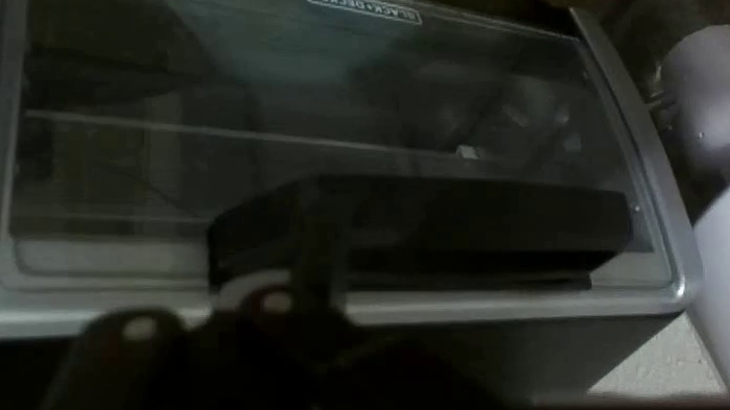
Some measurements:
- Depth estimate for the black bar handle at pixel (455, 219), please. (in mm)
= 244
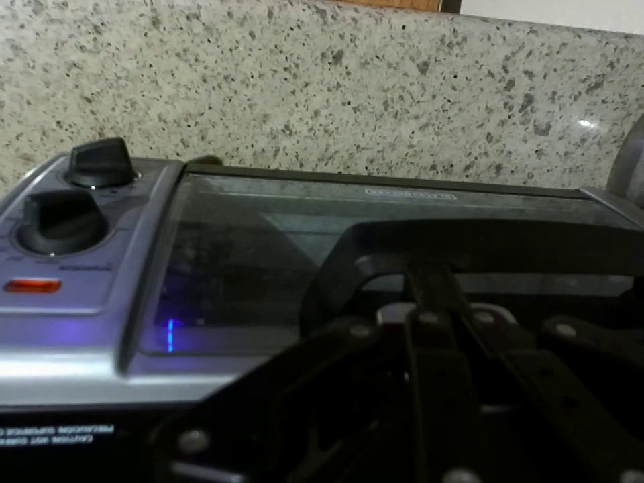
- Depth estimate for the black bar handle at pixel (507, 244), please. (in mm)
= 178
